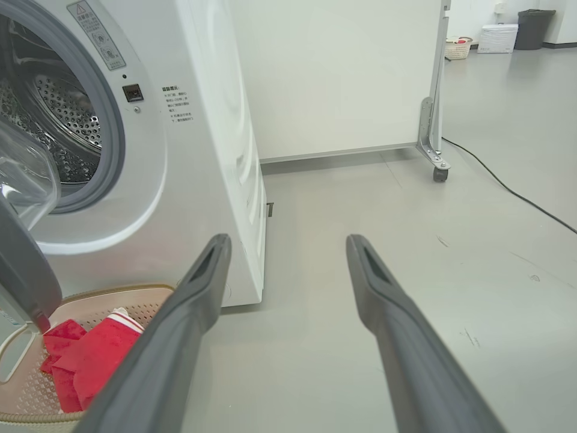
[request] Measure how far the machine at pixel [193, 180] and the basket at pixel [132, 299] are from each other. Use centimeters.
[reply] 27.3 cm
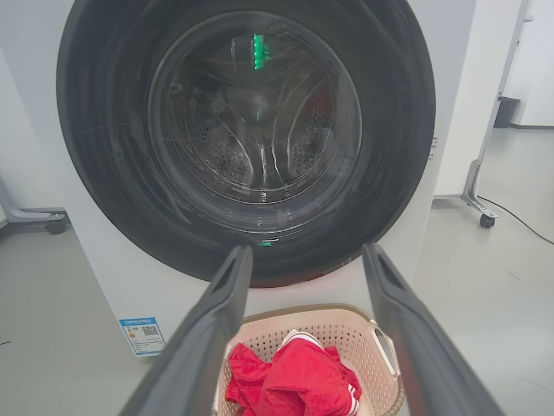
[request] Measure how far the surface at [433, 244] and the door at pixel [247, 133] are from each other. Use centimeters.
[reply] 80.4 cm
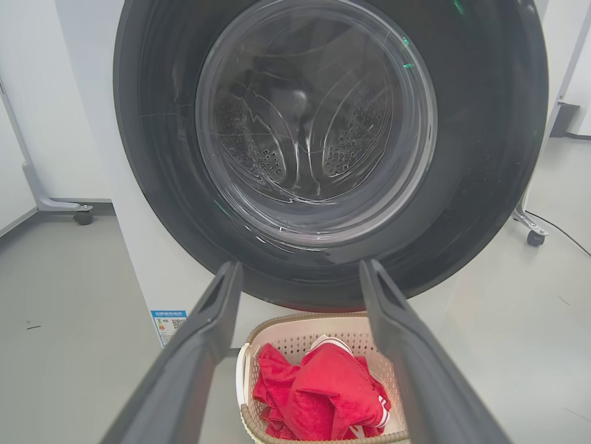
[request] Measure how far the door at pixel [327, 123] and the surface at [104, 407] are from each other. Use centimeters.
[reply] 61.1 cm
